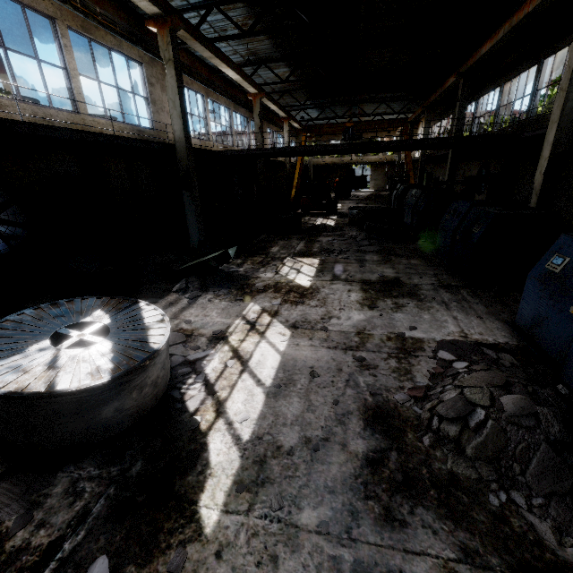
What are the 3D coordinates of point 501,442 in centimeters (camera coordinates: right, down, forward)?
(220, 160, 293)

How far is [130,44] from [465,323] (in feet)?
52.4

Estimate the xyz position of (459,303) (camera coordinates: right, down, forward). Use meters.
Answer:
(3.85, 0.39, 6.38)

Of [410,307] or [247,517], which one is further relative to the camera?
[410,307]

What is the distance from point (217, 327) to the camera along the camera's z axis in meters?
5.78

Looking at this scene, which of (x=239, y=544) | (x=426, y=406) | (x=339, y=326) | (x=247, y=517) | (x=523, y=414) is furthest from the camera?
(x=339, y=326)

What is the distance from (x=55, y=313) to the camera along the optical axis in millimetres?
3910

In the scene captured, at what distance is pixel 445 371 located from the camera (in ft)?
13.9

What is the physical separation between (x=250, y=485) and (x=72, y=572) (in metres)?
1.46

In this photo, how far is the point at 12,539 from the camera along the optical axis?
2.45m

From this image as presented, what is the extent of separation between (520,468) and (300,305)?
14.7 ft

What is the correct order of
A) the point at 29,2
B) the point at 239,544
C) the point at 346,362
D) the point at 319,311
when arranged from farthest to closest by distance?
the point at 29,2 > the point at 319,311 > the point at 346,362 > the point at 239,544

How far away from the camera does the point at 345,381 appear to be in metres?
4.14

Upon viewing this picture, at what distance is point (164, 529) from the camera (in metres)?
2.47

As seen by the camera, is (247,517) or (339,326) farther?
(339,326)

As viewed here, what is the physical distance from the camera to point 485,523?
2434 mm

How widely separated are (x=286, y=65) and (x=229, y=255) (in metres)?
17.8

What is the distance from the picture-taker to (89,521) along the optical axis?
255cm

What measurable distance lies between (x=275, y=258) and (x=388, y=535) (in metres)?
8.70

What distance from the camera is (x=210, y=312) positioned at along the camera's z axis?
21.0 ft

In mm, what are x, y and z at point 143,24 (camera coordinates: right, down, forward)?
(-6269, -11497, 12578)

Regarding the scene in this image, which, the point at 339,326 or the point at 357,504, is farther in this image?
the point at 339,326

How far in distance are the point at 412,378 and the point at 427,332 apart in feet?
4.82
